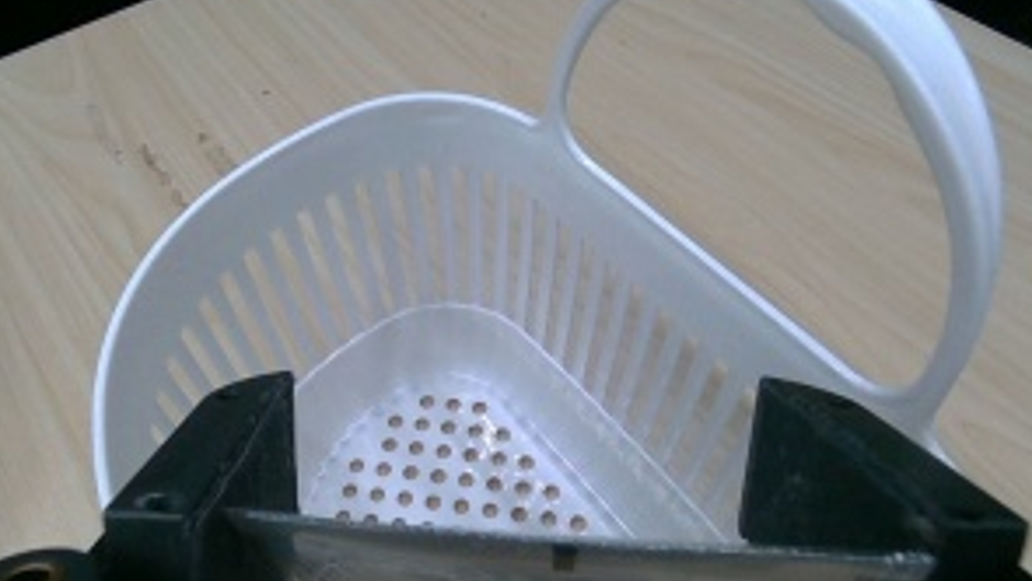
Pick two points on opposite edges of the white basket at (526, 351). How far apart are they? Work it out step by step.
Physical size ≈ 13.9 cm
Edges: (159, 243), (998, 243)
Size in pixels = 998 − 159 = 839 px
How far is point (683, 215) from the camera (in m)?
0.286
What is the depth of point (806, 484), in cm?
9.0
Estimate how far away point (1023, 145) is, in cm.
29.7
